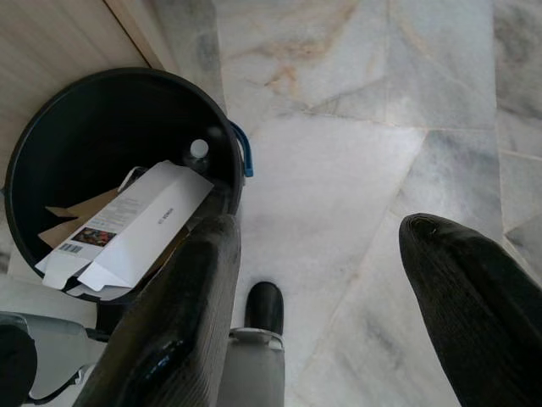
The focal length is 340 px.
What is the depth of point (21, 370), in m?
0.299
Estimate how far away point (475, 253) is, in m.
0.068
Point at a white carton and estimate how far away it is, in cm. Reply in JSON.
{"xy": [113, 249], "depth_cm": 44.9}
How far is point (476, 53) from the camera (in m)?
0.730
